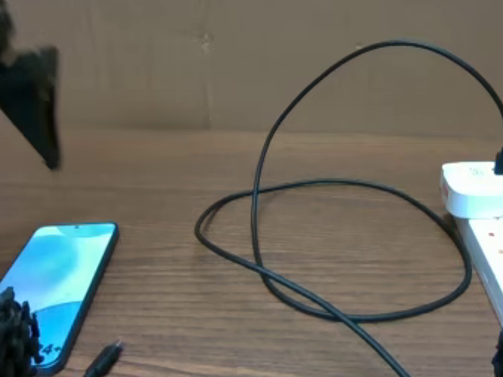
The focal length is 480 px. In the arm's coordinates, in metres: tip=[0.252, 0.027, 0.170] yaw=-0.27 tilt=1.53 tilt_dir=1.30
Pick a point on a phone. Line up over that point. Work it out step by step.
Phone: pixel (58, 266)
Spot straight below the gripper: below the picture
Offset right in the picture ~ -0.179 m
Offset up in the picture ~ 0.228 m
Picture right, in the arm's axes = (cos(yaw), sin(yaw)) = (cos(-0.27), sin(-0.27)) = (0.964, -0.267)
Picture up, in the arm's axes = (-sin(yaw), cos(yaw)) = (0.267, 0.964)
Move = offset right * picture right + offset up * picture up = -0.179 * (0.964, -0.267) + 0.228 * (0.267, 0.964) = (-0.112, 0.268) m
New position = tip + move = (0.252, 0.027) + (-0.112, 0.268) = (0.140, 0.295) m
Length of the move = sqrt((-0.112)**2 + 0.268**2) = 0.290 m
Lined up to begin with (within 0.02 m)? 0.290 >= 0.02, so no
